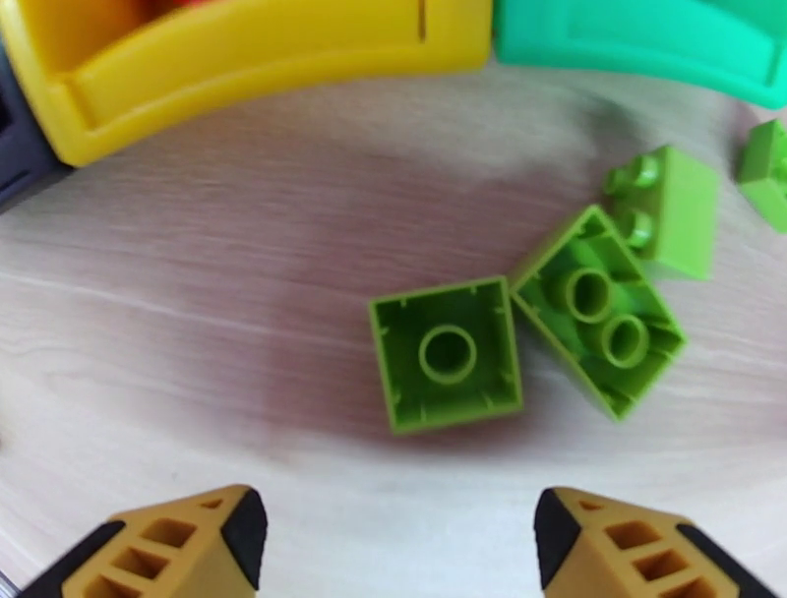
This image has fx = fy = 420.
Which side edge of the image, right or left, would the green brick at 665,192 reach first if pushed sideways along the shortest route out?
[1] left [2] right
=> [2]
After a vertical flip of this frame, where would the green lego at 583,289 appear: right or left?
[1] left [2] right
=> [2]
